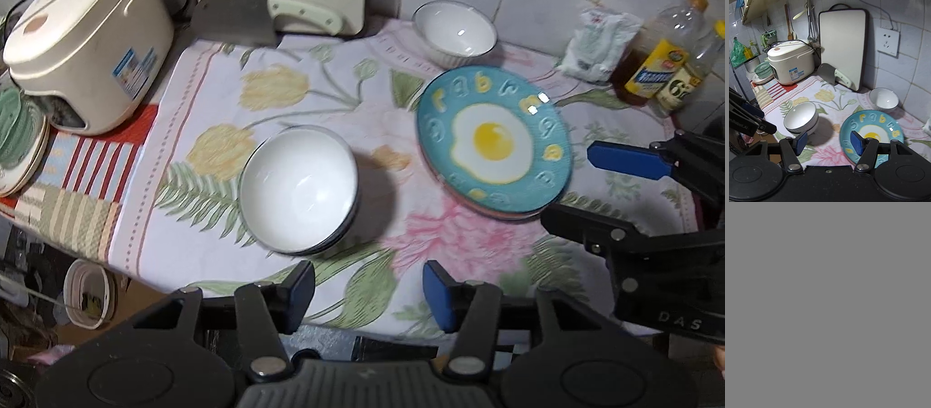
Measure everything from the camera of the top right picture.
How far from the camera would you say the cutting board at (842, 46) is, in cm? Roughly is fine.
46 cm
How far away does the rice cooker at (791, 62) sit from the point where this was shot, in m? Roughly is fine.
0.54 m
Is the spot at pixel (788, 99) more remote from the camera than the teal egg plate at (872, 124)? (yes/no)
Yes
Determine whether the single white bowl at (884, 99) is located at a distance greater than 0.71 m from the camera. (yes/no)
No
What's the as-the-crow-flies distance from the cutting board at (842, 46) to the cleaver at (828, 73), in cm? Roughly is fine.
16 cm
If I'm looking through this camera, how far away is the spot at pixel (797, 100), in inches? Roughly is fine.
21 in
